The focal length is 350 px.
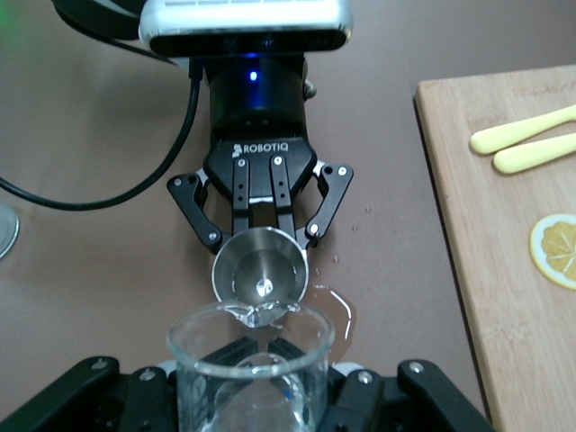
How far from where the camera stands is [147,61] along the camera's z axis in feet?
1.39

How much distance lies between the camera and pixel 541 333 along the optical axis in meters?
0.24

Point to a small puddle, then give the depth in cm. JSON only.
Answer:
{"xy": [341, 305], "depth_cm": 28.4}

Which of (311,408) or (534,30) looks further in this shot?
(534,30)

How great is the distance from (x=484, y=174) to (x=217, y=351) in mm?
265

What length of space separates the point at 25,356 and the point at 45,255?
0.09m

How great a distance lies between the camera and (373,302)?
28.3 cm

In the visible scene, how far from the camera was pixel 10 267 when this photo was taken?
332 millimetres

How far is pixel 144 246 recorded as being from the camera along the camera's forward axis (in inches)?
12.81

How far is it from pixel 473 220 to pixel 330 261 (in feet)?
0.40

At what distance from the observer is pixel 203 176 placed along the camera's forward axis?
23.9cm

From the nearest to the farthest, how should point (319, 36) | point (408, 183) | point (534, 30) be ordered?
1. point (319, 36)
2. point (408, 183)
3. point (534, 30)

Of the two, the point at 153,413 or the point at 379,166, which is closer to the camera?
the point at 153,413

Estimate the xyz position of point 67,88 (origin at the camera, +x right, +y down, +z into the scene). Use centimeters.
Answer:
(-27.1, -15.7, 42.0)

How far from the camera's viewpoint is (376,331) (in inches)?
10.77

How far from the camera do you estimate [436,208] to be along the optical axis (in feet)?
1.01

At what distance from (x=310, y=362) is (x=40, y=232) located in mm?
347

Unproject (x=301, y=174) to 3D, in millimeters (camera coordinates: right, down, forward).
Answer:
(7, -28, 225)
